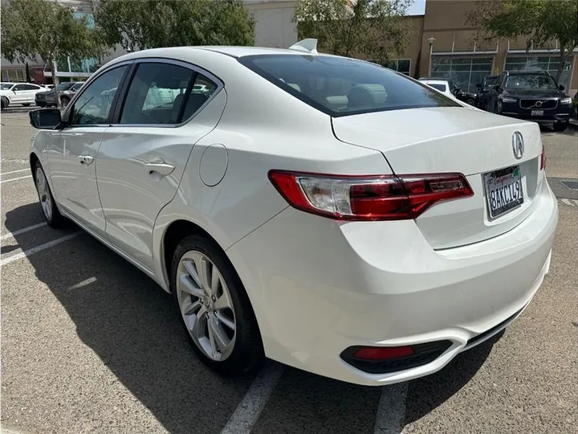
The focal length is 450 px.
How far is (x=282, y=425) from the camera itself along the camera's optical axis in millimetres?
2109

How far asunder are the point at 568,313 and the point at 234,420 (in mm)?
2387

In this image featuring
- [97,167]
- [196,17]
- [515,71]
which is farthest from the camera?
[196,17]

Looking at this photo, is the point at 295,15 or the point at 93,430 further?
the point at 295,15

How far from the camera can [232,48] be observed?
2.88 meters

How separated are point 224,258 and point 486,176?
1221 millimetres

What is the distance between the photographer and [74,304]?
10.6ft

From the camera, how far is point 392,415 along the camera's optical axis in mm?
2168

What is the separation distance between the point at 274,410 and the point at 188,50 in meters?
2.13

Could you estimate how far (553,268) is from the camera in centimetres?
379

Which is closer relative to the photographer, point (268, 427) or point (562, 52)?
point (268, 427)

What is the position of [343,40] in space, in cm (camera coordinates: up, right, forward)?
(1025, 315, 2620)

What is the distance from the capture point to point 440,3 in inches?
1352

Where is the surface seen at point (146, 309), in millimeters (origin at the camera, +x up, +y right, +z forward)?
(-652, -1001, 3164)

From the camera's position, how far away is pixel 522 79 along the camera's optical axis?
14.4m

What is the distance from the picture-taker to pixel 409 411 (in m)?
2.20

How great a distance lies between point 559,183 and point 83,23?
2914 cm

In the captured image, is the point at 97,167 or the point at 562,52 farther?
the point at 562,52

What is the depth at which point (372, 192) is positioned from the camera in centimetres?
167

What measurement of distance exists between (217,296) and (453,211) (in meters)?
1.21

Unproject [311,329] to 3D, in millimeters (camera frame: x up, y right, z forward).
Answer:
(-455, 90, 1829)

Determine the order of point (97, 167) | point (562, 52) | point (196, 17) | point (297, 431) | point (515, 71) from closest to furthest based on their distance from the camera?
point (297, 431) → point (97, 167) → point (515, 71) → point (562, 52) → point (196, 17)

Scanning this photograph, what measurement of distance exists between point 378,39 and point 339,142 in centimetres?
2849
